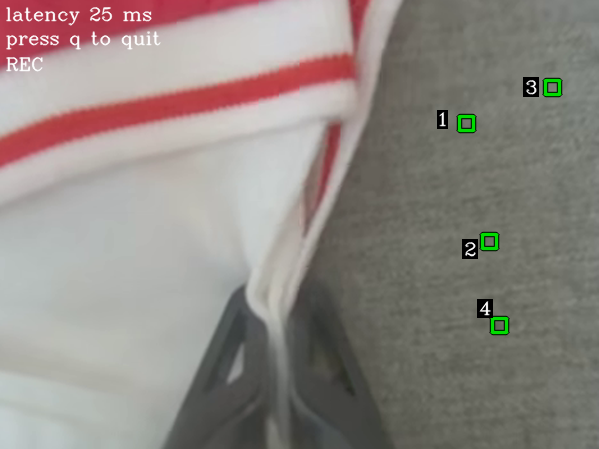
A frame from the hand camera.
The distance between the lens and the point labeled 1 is 99 mm.
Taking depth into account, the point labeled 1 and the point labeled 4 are 32 mm apart.
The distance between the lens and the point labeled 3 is 97 mm.
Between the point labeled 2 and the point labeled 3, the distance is 25 mm.
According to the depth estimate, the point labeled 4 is 95 mm from the camera.
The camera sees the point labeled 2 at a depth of 96 mm.
